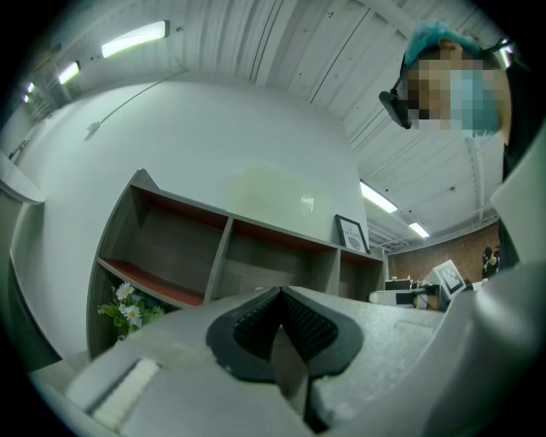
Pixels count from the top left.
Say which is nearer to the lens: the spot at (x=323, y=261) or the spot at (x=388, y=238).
The spot at (x=323, y=261).

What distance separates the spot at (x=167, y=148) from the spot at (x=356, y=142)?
It comes to 199.7cm.

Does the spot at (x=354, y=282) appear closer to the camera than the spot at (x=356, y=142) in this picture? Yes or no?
yes

